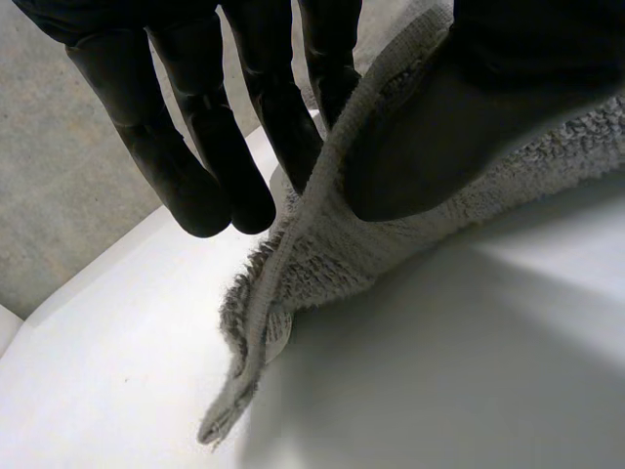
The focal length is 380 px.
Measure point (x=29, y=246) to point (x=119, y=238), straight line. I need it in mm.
About 121mm.
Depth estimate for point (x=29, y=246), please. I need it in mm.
About 559mm.
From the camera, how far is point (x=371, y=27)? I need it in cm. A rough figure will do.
About 67cm.
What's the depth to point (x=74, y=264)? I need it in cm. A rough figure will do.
About 59cm.
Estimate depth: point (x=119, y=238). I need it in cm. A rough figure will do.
About 60cm.
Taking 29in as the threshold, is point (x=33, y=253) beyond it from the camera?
Nope.
